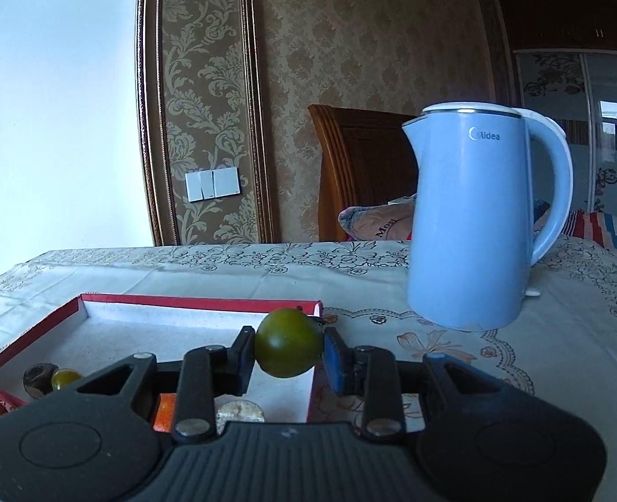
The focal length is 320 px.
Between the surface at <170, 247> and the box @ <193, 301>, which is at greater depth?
surface at <170, 247>
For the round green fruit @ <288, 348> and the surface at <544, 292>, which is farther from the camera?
surface at <544, 292>
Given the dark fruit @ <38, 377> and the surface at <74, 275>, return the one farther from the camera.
surface at <74, 275>
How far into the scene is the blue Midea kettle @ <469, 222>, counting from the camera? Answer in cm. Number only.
29.5
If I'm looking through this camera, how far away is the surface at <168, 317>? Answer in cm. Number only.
34.0
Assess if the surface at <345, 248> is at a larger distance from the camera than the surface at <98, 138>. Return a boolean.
false
